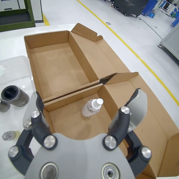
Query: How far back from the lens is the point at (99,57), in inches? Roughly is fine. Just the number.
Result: 16
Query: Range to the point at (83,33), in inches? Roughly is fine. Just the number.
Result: 17
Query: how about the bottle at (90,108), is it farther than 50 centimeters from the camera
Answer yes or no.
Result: No
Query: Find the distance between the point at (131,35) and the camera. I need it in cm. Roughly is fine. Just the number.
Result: 216
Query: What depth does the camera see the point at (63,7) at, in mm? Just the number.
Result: 1950
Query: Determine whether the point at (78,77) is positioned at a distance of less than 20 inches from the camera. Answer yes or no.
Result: Yes
